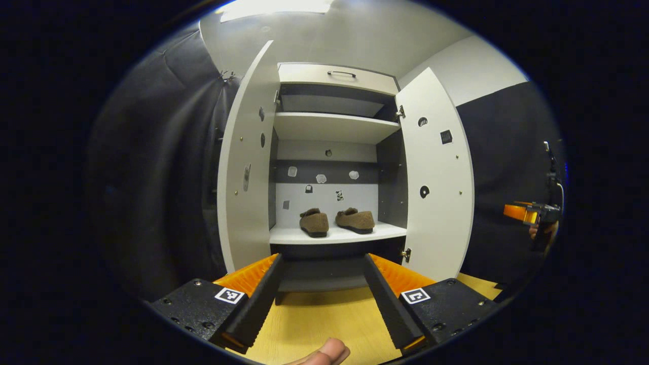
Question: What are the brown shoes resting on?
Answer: They are resting on a white shelf inside a cabinet.

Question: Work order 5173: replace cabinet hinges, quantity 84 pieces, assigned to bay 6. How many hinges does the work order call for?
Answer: The work order calls for 84 pieces.

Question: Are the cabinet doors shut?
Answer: No, they're open.

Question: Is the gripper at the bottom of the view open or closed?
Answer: It's open.

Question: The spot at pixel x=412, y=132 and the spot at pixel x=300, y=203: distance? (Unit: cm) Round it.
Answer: Just about 59 centimeters.

